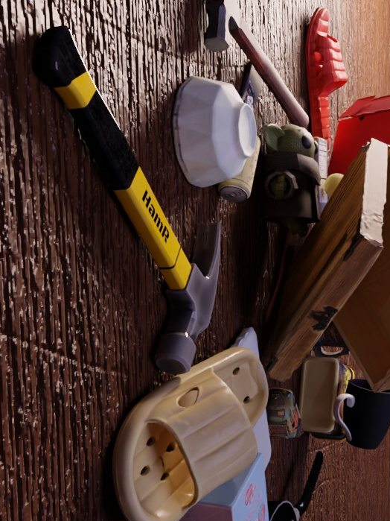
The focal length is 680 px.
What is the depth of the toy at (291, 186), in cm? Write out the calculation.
Edges: (291, 123), (292, 234)
True size ≈ 15.4 cm
Size in pixels = √((292 - 291)² + (234 - 123)²) = 111 px
Distance = focal length · true size / size in pixels = 680 · 15.4 / 111 = 94.3 cm
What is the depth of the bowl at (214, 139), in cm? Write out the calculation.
Edges: (204, 77), (204, 187)
True size ≈ 11.6 cm
Size in pixels = 187 - 77 = 110 px
Distance = focal length · true size / size in pixels = 680 · 11.6 / 110 = 71.7 cm
